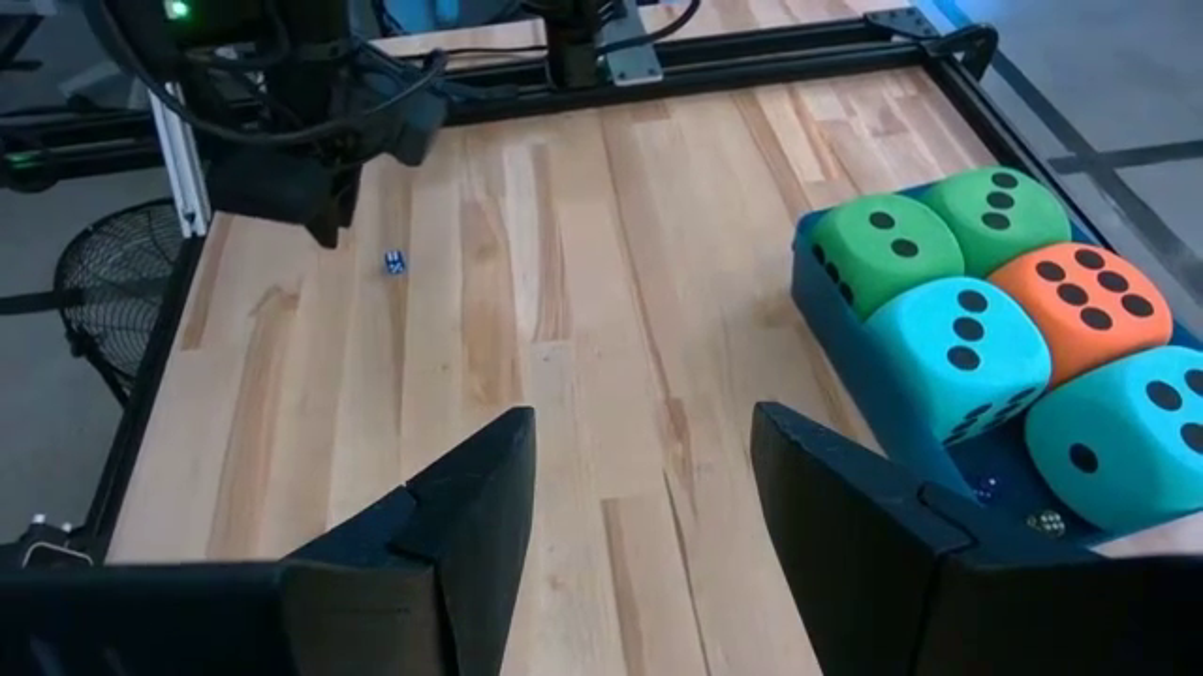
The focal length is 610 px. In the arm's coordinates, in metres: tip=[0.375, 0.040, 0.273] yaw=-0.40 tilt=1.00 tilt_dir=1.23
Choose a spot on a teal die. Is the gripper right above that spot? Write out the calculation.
Teal die: pixel (959, 338)
Going straight down, the gripper lands at: (672, 673)
Gap right in the picture ≈ 0.177 m
Gap up in the picture ≈ 0.156 m
Picture right, in the arm's axes = (cos(yaw), sin(yaw)) = (cos(-0.40), sin(-0.40)) = (0.921, -0.389)
Picture up, in the arm's axes = (-sin(yaw), cos(yaw)) = (0.389, 0.921)
Move = gap right × picture right + gap up × picture up = 0.177 × (0.921, -0.389) + 0.156 × (0.389, 0.921) = (0.224, 0.075) m
Target = tip + move = (0.375, 0.040) + (0.224, 0.075) = (0.599, 0.115) m
Length of the move = √(0.224² + 0.075²) = 0.236 m
Lined up (within 0.02 m)? 0.236 ≥ 0.02, so no
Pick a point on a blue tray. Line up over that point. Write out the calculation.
Blue tray: pixel (987, 457)
Going straight down, the gripper lands at: (672, 673)
Gap right in the picture ≈ 0.208 m
Gap up in the picture ≈ 0.117 m
Picture right, in the arm's axes = (cos(yaw), sin(yaw)) = (cos(-0.40), sin(-0.40)) = (0.921, -0.389)
Picture up, in the arm's axes = (-sin(yaw), cos(yaw)) = (0.389, 0.921)
Move = gap right × picture right + gap up × picture up = 0.208 × (0.921, -0.389) + 0.117 × (0.389, 0.921) = (0.237, 0.027) m
Target = tip + move = (0.375, 0.040) + (0.237, 0.027) = (0.612, 0.067) m
Length of the move = √(0.237² + 0.027²) = 0.239 m
Lined up before the move (within 0.02 m)? 0.239 ≥ 0.02, so no
